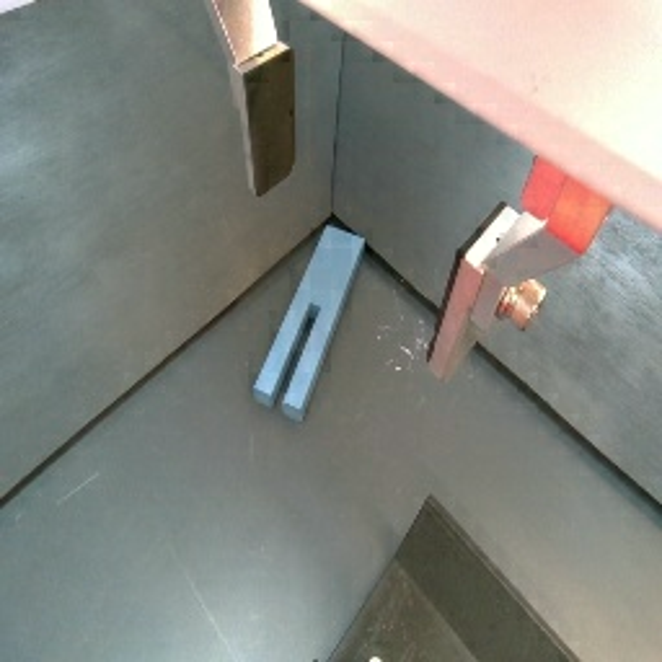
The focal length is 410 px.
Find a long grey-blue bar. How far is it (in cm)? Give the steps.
Pixel: (327, 275)
Edge pixels: (287, 310), (334, 331)
Size in the image = sqrt((334 - 287)**2 + (331 - 310)**2) = 51 px
True size ~ 4.2 cm
Distance = focal length * true size / size in the image = 410 * 4.2 / 51 = 33.8 cm
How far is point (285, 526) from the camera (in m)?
0.277
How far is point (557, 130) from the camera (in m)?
0.064
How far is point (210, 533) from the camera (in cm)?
27.4
